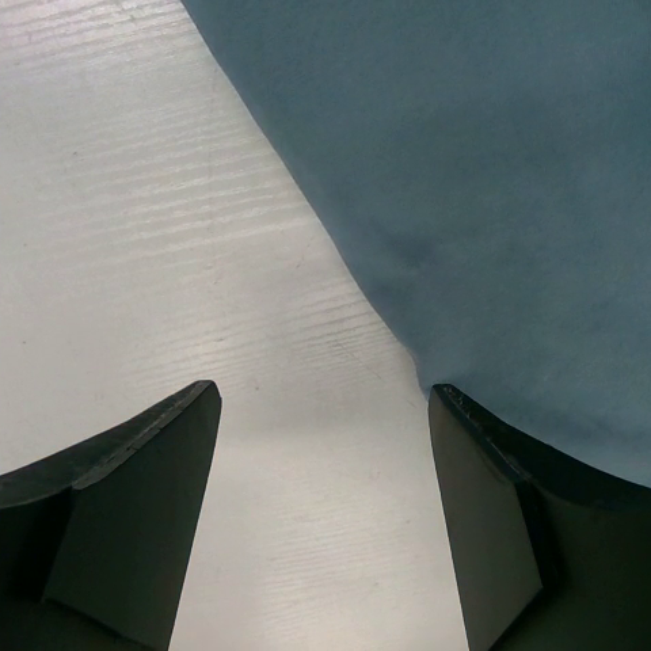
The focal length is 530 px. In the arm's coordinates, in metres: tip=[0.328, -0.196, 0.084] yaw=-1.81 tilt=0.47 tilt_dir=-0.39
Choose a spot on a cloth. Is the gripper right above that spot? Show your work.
Cloth: at (543, 179)
Spot straight below the gripper: (317, 310)
Gap right in the image ≈ 0.081 m
Gap up in the image ≈ 0.049 m
Image right, in the arm's axes = (cos(yaw), sin(yaw)) = (cos(-1.81), sin(-1.81)) = (-0.237, -0.972)
Image up, in the arm's axes = (-sin(yaw), cos(yaw)) = (0.972, -0.237)
Move = gap right * image right + gap up * image up = 0.081 * (-0.237, -0.972) + 0.049 * (0.972, -0.237) = (0.028, -0.090) m
Goal = tip + move = (0.328, -0.196) + (0.028, -0.090) = (0.356, -0.286) m
Length of the move = sqrt(0.028^2 + (-0.090)^2) = 0.094 m
Lined up (within 0.02 m)? 0.094 >= 0.02, so no
